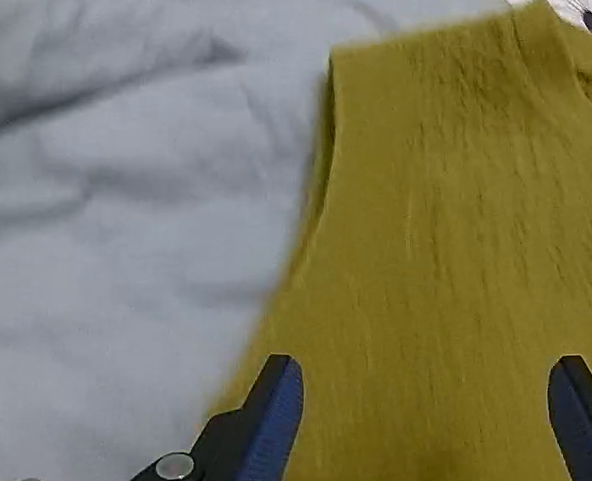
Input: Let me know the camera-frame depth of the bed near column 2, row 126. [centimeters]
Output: around 25 cm
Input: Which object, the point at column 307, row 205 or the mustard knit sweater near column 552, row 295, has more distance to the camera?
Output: the point at column 307, row 205
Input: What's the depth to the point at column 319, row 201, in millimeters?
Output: around 224 mm
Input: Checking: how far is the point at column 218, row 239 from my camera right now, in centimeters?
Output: around 25 cm
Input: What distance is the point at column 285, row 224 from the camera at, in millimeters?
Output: around 250 mm
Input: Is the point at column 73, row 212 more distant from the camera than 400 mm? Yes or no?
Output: no
